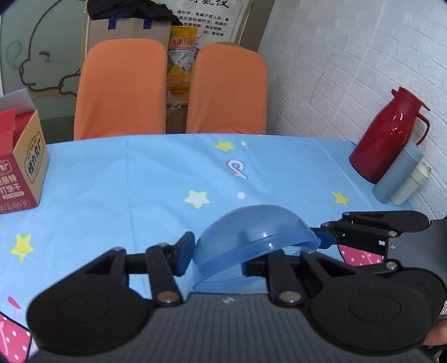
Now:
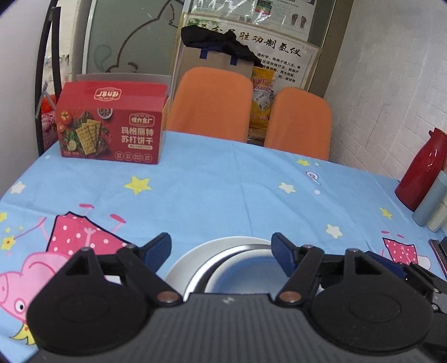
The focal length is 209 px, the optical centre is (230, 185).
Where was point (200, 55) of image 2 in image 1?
[108, 26]
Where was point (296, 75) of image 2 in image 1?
[225, 28]
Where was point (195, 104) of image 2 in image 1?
[101, 86]
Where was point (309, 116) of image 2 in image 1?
[239, 74]
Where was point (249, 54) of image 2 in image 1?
[165, 13]
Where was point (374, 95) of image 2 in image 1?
[318, 45]
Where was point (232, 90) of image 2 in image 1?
[142, 60]
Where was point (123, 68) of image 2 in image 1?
[35, 60]
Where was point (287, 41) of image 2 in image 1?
out of view
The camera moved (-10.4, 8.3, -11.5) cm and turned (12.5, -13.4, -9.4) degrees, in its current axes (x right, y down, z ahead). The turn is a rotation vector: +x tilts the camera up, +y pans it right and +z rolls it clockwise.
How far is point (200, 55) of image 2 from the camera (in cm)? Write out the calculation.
Same point in image 1: (108, 26)
Lens distortion: too large to triangulate
Depth by eye ≈ 98.1 cm
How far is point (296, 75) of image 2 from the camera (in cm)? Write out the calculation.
Same point in image 1: (225, 28)
Lens distortion: too large to triangulate
Depth by eye ≈ 124.1 cm
